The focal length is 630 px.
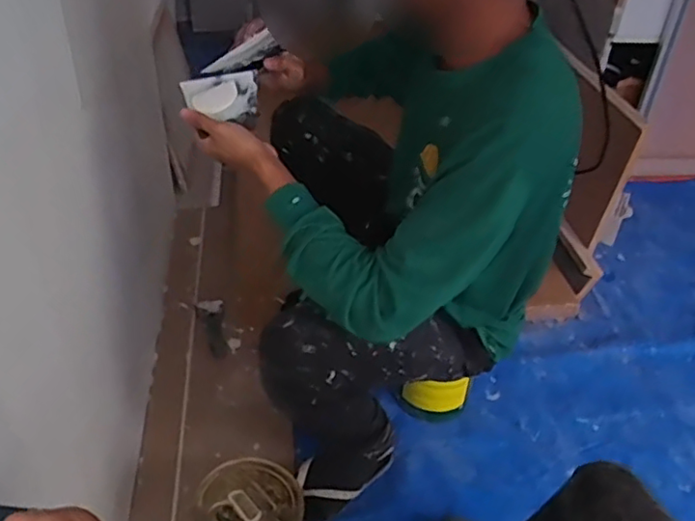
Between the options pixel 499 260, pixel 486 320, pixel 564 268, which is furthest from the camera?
pixel 564 268

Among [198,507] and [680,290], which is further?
[680,290]

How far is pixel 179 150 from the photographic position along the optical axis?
1897mm

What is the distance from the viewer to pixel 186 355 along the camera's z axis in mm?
1445

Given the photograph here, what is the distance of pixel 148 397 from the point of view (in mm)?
1357

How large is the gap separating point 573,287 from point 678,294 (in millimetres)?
396

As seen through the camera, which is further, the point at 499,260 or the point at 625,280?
the point at 625,280

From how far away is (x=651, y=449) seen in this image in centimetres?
131.9

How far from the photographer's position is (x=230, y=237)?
162.9 cm

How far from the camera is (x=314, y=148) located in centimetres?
118.5

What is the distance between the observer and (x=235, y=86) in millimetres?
911

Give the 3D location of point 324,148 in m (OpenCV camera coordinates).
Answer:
(-0.042, -0.206, 1.163)

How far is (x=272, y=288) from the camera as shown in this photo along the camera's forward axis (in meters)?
1.457

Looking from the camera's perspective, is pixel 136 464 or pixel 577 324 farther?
pixel 577 324

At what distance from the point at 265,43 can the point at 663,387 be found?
1.156 meters

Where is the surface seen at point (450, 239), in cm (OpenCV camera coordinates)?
(13.4, -2.7, 82.8)

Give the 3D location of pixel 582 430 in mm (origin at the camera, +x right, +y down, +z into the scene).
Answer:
(498, 361, 1342)

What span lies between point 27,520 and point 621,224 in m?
1.916

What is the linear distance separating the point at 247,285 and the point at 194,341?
179 mm

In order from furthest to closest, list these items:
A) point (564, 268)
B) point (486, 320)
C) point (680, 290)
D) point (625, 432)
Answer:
point (680, 290) → point (564, 268) → point (625, 432) → point (486, 320)

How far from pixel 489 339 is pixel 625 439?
50.2 cm

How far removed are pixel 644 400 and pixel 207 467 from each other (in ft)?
3.103

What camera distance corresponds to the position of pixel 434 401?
4.326ft
